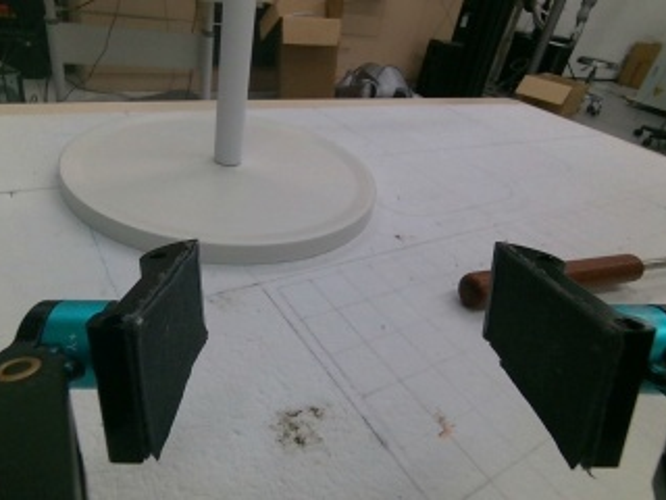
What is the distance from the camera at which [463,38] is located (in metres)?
3.263

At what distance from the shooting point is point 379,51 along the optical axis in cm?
303.0

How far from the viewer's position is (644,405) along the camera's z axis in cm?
21.0

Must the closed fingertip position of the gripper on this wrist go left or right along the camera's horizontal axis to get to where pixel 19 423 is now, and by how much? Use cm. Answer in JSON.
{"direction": "left", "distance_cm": 3.9}

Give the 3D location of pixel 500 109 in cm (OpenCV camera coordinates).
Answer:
(23.7, -20.0, 65.8)

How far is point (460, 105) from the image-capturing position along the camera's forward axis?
633mm

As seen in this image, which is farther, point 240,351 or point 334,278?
point 334,278

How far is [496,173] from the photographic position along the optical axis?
1.400 ft

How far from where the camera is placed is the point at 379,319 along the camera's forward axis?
222 millimetres

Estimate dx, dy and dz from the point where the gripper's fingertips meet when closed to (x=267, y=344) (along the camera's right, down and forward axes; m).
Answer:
(-0.030, 0.033, 0.080)

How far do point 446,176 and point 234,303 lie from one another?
25.2 cm

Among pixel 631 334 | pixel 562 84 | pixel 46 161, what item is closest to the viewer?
pixel 631 334

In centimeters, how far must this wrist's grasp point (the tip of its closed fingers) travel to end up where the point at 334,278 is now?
12.9

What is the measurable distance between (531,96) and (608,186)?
8.653 ft

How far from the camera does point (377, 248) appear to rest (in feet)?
0.904

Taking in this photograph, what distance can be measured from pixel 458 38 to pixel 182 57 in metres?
2.252

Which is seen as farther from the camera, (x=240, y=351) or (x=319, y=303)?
(x=319, y=303)

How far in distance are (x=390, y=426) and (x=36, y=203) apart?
0.739 feet

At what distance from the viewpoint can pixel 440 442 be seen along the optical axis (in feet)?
0.557

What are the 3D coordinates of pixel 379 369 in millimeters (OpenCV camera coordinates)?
(20, 51, 194)

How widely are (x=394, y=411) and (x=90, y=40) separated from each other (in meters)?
1.977

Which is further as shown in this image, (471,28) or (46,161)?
(471,28)

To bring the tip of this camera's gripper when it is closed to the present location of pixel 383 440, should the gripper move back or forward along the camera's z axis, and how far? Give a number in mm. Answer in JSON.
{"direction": "forward", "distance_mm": 52}

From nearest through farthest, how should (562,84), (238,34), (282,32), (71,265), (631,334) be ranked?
(631,334), (71,265), (238,34), (282,32), (562,84)

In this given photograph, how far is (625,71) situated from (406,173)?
17.637 feet

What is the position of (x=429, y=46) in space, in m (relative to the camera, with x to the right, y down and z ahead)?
(0.659, -1.394, 3.146)

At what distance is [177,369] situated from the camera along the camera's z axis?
83 mm
